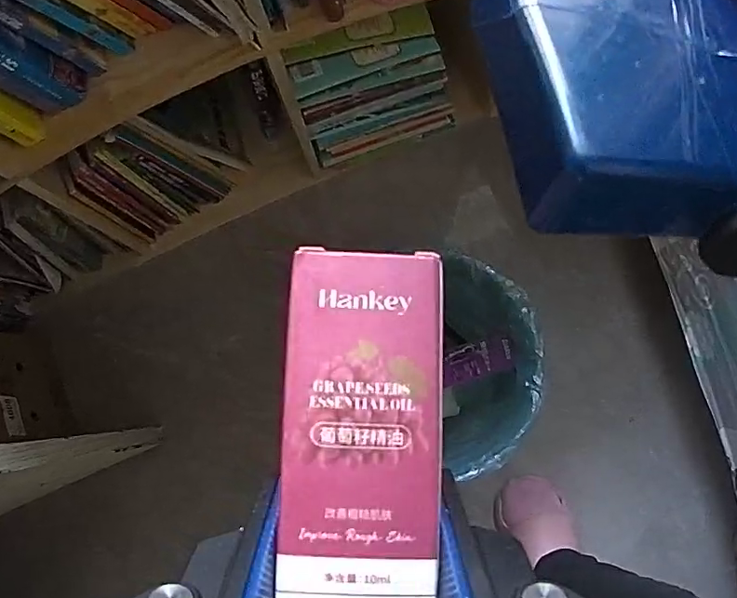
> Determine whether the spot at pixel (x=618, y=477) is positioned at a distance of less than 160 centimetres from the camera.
Yes
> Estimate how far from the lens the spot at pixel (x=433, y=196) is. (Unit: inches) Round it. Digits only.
34
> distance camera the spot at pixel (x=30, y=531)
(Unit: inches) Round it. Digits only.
31
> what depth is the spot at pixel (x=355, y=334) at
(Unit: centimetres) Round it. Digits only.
10
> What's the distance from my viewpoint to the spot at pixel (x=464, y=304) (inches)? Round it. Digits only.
26
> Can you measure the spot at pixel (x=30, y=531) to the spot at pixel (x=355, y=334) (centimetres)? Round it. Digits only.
96
